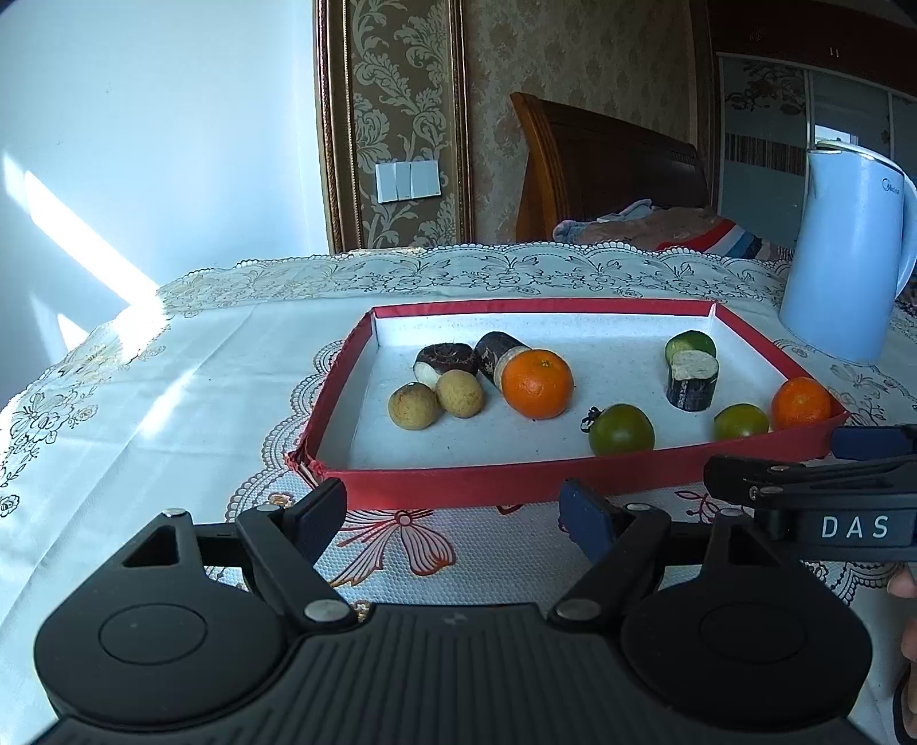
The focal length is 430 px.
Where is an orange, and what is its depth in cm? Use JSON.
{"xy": [536, 381], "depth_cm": 24.4}
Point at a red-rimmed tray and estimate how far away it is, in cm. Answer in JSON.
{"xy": [600, 337], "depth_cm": 34.7}
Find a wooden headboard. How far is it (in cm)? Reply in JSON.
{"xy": [594, 164], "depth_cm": 126.8}
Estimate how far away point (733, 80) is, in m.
2.25
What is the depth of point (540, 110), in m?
1.08
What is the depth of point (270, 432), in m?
0.25
